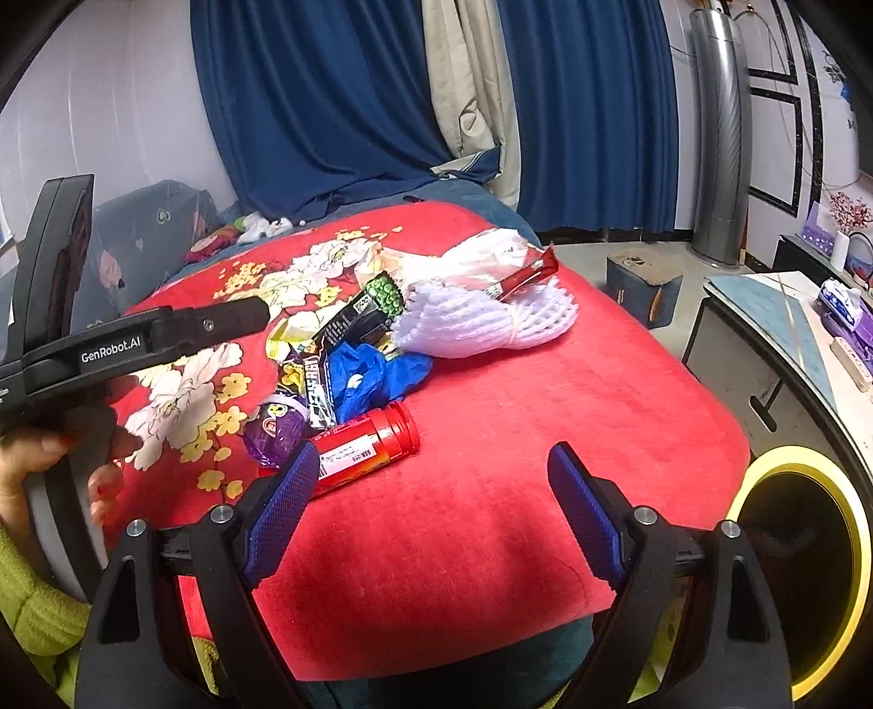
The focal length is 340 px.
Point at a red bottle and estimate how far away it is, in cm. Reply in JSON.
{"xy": [366, 448], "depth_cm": 17.3}
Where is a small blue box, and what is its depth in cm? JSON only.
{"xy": [643, 284], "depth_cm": 103.9}
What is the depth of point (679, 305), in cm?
125.3
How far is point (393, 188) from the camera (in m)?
1.418
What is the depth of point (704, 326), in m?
0.637
